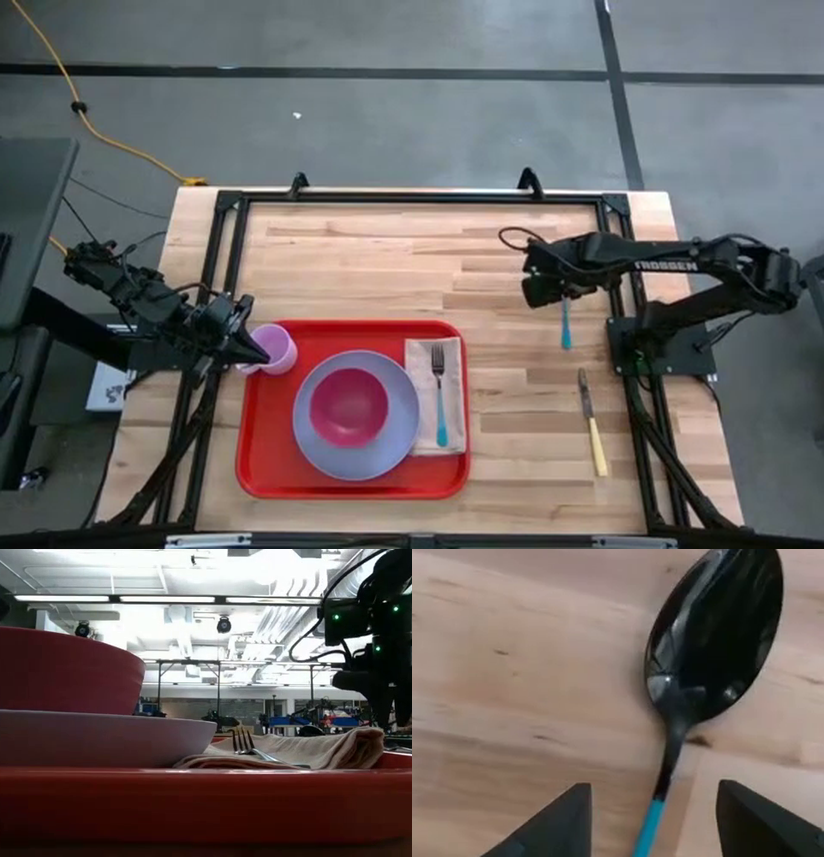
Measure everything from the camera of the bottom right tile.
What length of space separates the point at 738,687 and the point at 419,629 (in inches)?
4.55

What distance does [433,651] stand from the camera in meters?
0.143

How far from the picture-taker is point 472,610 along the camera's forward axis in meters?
0.145

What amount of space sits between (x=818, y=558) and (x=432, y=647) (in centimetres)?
15.6

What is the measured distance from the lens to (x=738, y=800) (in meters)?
0.087

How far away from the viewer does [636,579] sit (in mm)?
156

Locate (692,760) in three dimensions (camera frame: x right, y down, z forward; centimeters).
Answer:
(3.0, 2.3, 16.1)

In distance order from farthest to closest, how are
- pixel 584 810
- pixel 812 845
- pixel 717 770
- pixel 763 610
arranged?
pixel 717 770, pixel 763 610, pixel 584 810, pixel 812 845

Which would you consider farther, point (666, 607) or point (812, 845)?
point (666, 607)

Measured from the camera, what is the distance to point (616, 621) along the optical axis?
15.5cm

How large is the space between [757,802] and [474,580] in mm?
120

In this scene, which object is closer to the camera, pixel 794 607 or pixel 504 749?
pixel 504 749

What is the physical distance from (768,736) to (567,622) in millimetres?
94

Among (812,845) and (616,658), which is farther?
(616,658)

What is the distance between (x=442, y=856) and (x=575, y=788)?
0.257 ft

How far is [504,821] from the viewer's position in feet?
0.484

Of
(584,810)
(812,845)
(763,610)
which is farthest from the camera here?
(763,610)

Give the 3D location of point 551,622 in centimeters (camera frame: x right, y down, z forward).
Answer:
(-2.5, -2.9, 15.0)

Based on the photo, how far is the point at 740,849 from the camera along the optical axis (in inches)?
3.35

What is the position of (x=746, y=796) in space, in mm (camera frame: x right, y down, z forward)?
(29, 22, 91)

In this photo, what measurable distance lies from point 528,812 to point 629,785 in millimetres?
40

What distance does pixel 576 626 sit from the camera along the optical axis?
0.152m

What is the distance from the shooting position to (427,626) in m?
0.143
